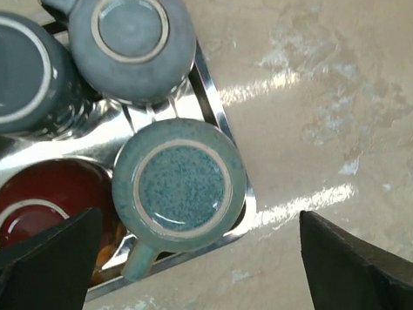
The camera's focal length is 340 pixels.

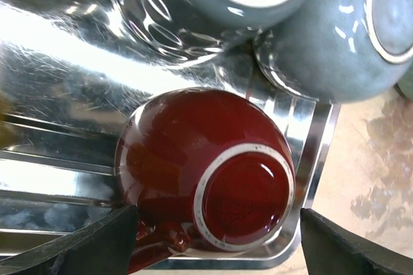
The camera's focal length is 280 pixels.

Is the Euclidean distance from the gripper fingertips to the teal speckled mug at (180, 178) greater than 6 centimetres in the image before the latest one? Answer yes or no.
yes
